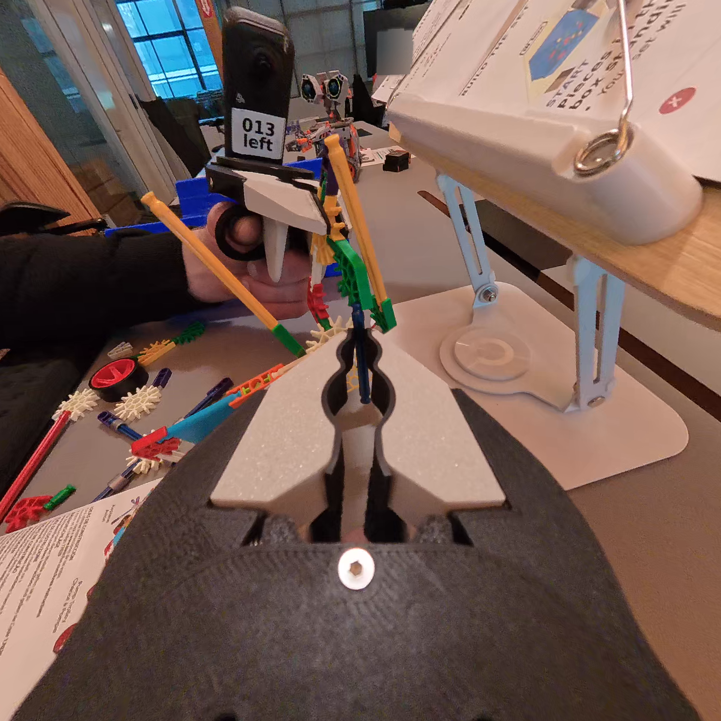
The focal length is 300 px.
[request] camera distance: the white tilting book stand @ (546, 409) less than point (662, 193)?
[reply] no
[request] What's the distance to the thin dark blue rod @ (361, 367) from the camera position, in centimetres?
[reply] 13.9 centimetres
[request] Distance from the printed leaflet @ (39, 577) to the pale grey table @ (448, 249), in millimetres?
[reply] 483 millimetres
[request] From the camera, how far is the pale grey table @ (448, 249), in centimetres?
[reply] 42.4 centimetres
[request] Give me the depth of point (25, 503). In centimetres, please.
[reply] 21.9 centimetres
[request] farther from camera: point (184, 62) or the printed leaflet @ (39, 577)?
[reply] point (184, 62)
